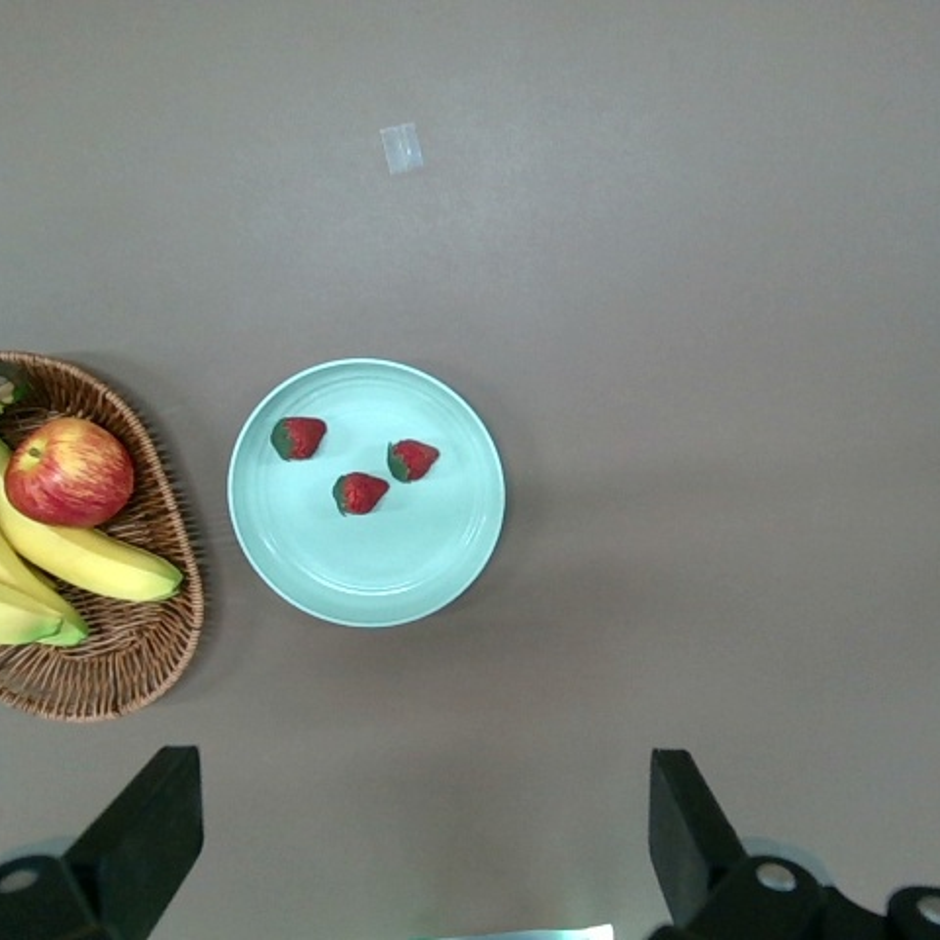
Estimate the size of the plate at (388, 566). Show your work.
Physical size ≈ 19.9 cm
Edges: (228, 492), (504, 492)
Size in pixels = 504 − 228 = 276 px
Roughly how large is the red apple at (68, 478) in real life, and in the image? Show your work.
Physical size ≈ 7.2 cm
Edges: (68, 418), (68, 525)
Size in pixels = 525 − 418 = 107 px
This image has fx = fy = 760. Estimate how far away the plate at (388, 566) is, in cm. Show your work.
Distance from the camera = focal length × physical size / size in pixels = 760 × 19.9 / 276 = 54.8 cm
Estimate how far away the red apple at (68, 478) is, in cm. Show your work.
Distance from the camera = focal length × physical size / size in pixels = 760 × 7.2 / 107 = 51.1 cm
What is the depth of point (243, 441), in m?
0.536
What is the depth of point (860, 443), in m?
0.562
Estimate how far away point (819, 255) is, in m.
0.534
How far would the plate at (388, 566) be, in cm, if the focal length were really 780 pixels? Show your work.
Distance from the camera = focal length × physical size / size in pixels = 780 × 19.9 / 276 = 56.2 cm
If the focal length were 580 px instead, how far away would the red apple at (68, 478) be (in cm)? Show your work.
Distance from the camera = focal length × physical size / size in pixels = 580 × 7.2 / 107 = 39.0 cm
